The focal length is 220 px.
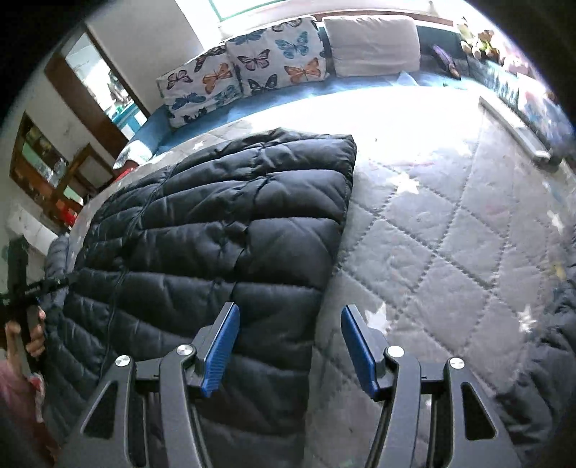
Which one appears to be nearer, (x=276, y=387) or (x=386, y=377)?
(x=386, y=377)

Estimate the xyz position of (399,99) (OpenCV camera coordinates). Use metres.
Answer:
(0.150, -0.205, 0.223)

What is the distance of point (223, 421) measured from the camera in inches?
3.68

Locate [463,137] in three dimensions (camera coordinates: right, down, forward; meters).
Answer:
(0.192, -0.124, 0.163)

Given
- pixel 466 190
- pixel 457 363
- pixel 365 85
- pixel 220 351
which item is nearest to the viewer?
pixel 457 363

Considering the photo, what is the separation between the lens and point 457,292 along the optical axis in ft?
0.352

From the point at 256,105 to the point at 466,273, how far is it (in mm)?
1406

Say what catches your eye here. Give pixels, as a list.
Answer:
- jacket [223, 230]

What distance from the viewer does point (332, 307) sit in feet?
0.428

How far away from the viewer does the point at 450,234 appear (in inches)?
4.95

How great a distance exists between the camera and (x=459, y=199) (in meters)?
0.135

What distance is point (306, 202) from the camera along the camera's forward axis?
143 mm

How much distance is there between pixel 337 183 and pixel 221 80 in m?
1.691

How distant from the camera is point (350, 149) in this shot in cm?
16.8

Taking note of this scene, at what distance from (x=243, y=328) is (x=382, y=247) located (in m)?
0.101

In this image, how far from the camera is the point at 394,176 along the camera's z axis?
0.536 ft

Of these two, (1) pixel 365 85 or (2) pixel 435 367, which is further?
(1) pixel 365 85

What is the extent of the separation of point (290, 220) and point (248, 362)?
89 mm
